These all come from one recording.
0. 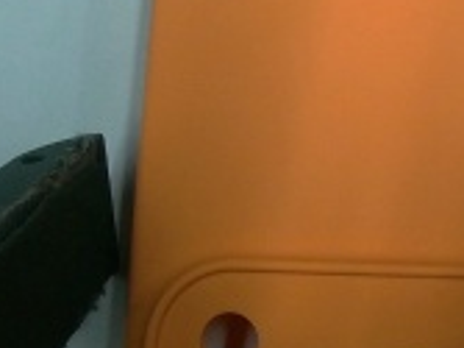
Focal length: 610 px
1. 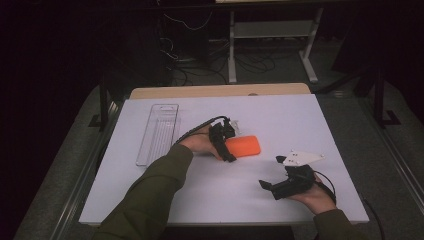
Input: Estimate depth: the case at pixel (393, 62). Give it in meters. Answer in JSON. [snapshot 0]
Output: {"estimate_m": 0.09}
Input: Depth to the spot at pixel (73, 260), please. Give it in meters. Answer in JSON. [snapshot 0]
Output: {"estimate_m": 0.08}
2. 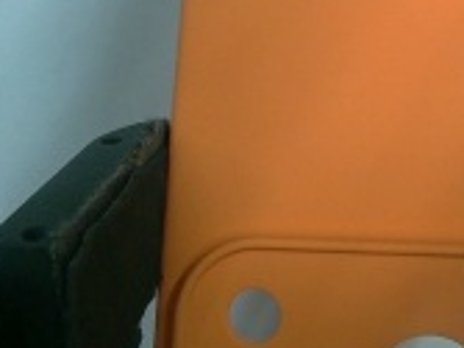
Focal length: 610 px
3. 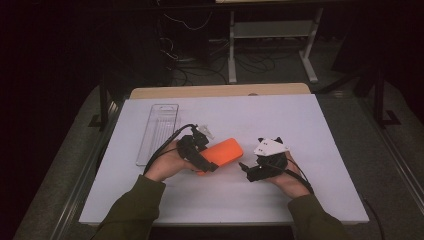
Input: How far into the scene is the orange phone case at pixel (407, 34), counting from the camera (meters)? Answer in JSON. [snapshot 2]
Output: {"estimate_m": 0.08}
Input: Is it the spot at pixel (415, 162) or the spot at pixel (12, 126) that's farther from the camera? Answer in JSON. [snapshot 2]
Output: {"estimate": "spot at pixel (12, 126)"}
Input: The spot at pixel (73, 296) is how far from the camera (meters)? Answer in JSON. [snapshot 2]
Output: {"estimate_m": 0.07}
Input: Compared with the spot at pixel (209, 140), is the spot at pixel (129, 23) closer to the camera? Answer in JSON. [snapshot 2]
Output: {"estimate": false}
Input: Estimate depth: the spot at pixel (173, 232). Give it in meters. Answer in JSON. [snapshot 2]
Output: {"estimate_m": 0.08}
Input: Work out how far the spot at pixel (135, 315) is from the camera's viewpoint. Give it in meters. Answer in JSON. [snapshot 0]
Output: {"estimate_m": 0.08}
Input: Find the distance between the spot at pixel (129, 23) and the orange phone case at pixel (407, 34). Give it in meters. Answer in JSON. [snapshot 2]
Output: {"estimate_m": 0.11}
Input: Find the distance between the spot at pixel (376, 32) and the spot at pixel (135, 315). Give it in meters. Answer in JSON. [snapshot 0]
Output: {"estimate_m": 0.05}
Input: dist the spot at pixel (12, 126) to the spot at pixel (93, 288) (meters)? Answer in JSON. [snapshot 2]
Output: {"estimate_m": 0.11}
